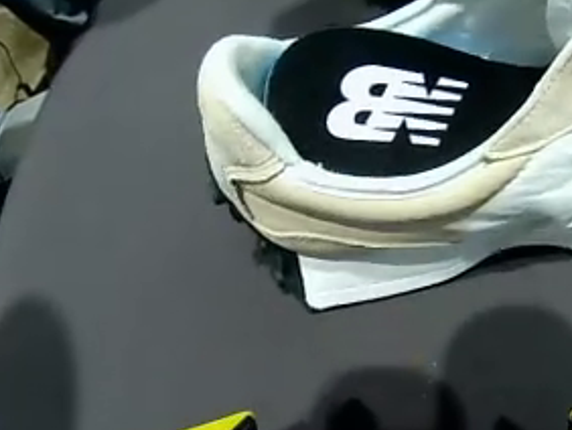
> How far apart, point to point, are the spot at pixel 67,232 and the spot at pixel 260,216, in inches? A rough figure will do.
8 in
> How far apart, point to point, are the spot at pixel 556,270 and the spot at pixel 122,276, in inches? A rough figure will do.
10 in
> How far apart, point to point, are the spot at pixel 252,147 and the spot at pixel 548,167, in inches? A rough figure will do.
4 in
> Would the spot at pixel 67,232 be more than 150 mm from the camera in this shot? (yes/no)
yes
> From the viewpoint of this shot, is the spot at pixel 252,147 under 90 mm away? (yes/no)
no
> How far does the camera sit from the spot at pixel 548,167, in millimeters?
115 mm
